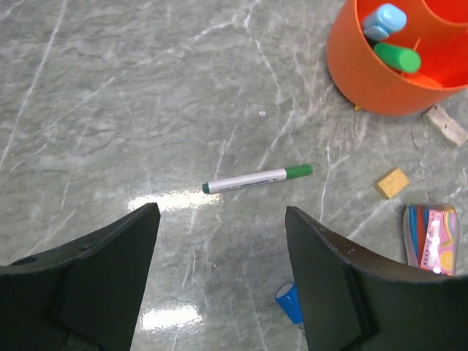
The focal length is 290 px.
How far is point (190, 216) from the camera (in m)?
0.313
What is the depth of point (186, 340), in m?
0.295
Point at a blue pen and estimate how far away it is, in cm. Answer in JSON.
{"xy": [387, 20], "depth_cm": 21.3}
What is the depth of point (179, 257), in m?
0.306
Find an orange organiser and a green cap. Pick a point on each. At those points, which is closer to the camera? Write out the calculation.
Orange organiser: at (434, 31), depth ≈ 24.2 cm
Green cap: at (297, 171), depth ≈ 31.8 cm
Compare the depths: 24.2 < 31.8
Answer: orange organiser
